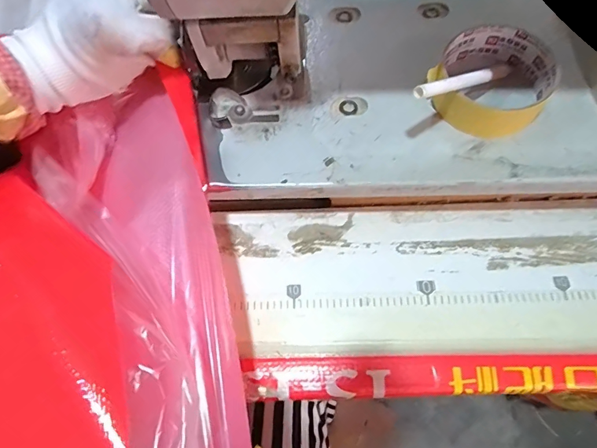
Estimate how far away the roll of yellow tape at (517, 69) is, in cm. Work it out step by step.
Endpoints: (427, 80), (559, 80)
Actual size ≈ 9.8 cm
Size in the image = 559 - 427 = 132 px
Focal length ≈ 410 px
Distance from the camera = focal length * actual size / size in the image = 410 * 9.8 / 132 = 30.4 cm
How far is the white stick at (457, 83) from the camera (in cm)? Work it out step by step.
Endpoints: (413, 94), (492, 74)
Actual size ≈ 5.4 cm
Size in the image = sqrt((492 - 413)^2 + (94 - 74)^2) = 81 px
Distance from the camera = focal length * actual size / size in the image = 410 * 5.4 / 81 = 27.3 cm
